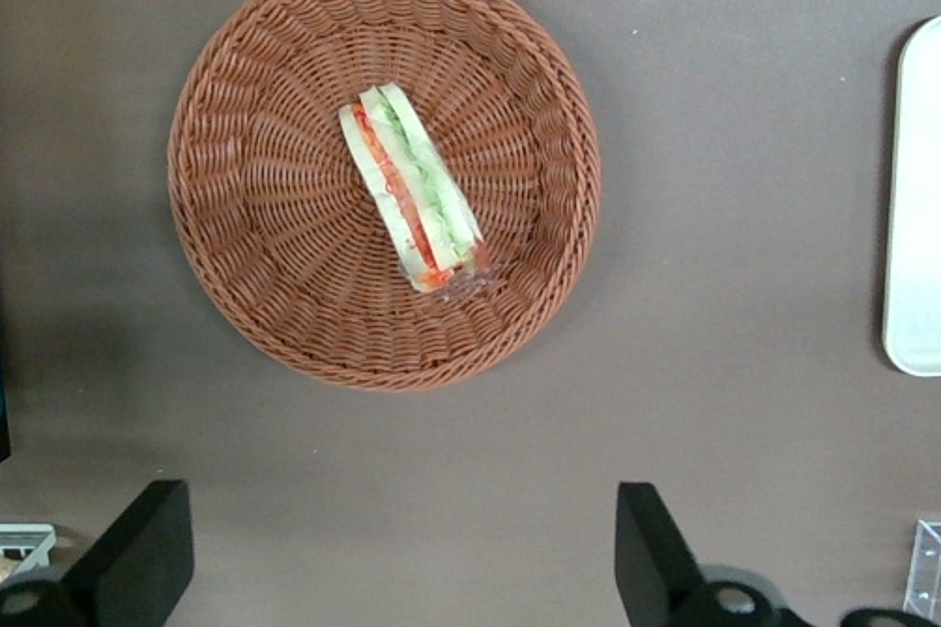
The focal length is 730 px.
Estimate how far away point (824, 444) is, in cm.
57.6
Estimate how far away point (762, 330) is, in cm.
55.5
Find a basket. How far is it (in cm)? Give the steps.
Location: (262, 249)
Edges: (169, 174), (599, 174)
Span in pixels = 599 - 169 = 430 px
True span: about 29.1 cm
Distance from the camera = focal length * true span / span in pixels = 730 * 29.1 / 430 = 49.4 cm
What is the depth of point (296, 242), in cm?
54.5
